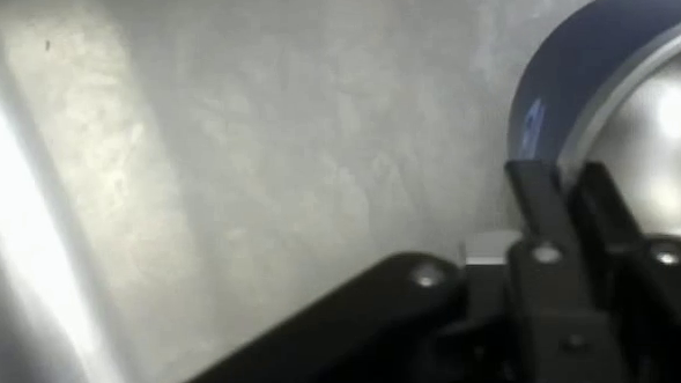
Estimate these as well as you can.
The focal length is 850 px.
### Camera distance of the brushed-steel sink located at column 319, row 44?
26.8 centimeters

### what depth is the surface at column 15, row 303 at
34.0 centimeters

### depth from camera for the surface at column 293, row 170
28.3 centimeters

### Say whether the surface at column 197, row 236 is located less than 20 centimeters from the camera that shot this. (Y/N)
N

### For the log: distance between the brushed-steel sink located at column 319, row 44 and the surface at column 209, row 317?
10.8 centimeters

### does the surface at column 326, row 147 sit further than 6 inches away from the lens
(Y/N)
Y

